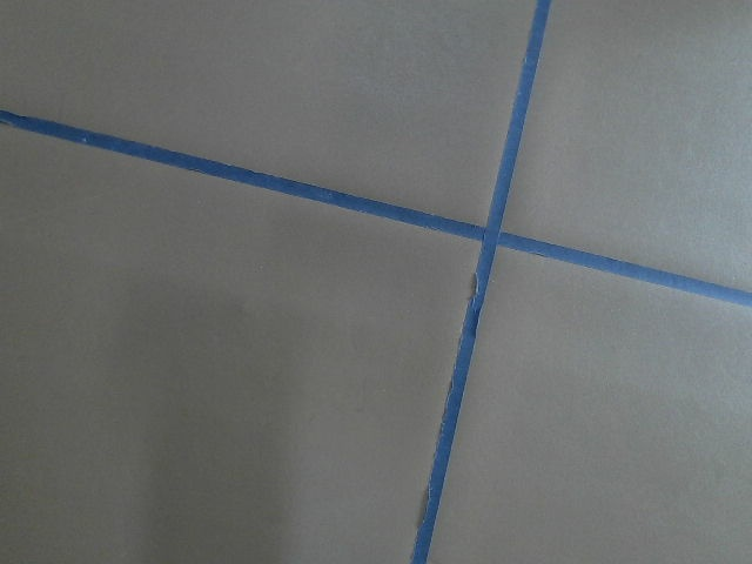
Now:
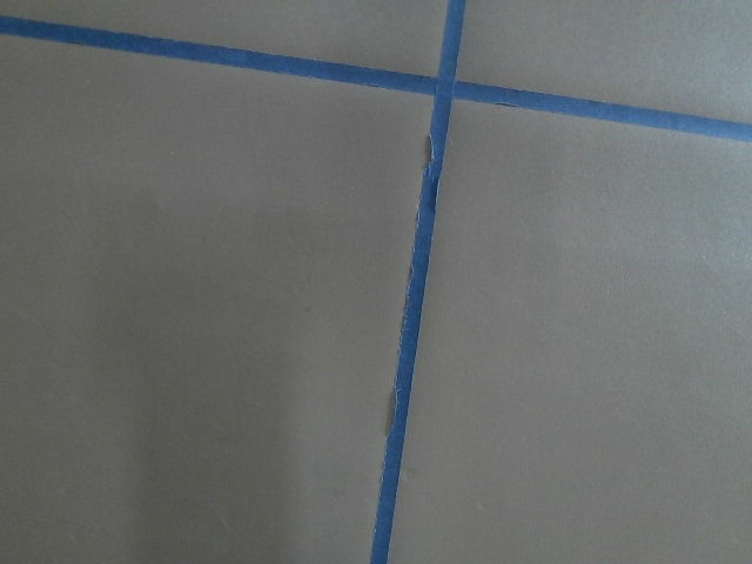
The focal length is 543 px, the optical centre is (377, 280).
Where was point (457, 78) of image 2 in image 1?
[502, 229]
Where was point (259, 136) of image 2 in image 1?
[335, 261]
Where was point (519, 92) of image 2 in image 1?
[551, 245]
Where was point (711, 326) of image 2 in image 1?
[699, 455]
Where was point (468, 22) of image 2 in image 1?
[514, 186]
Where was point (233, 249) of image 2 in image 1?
[302, 353]
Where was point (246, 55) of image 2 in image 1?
[332, 194]
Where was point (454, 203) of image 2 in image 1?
[491, 331]
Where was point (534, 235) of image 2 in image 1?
[555, 364]
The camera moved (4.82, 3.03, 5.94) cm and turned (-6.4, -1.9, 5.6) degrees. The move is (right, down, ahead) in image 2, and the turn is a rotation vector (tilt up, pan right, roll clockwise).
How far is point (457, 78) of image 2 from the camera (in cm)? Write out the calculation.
Match in image 1: (502, 229)
Lens distortion: small
With the camera's turn undone = (502, 229) rotated by (6.4, 1.9, -5.6) degrees = (515, 153)
Disparity in y = 153 - 78 = 75 px
Pixels from centre = 153 - 280 = -127 px
Depth = (focal length * move down - pixels from centre * move ahead) / disparity = (543 * 3.03 - (-127) * 5.94) / 75 = (1645.29 - (-754.38)) / 75 = 2399.67 / 75 = 32.0 cm
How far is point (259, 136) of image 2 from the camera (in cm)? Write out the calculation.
Match in image 1: (335, 261)
Lens distortion: small
With the camera's turn undone = (335, 261) rotated by (6.4, 1.9, -5.6) degrees = (348, 203)
Disparity in x = 348 - 259 = 89 px
Pixels from centre = 348 - 377 = -29 px
Depth = (focal length * move right - pixels from centre * move ahead) / disparity = (543 * 4.82 - (-29) * 5.94) / 89 = (2617.26 - (-172.26)) / 89 = 2789.52 / 89 = 31.3 cm
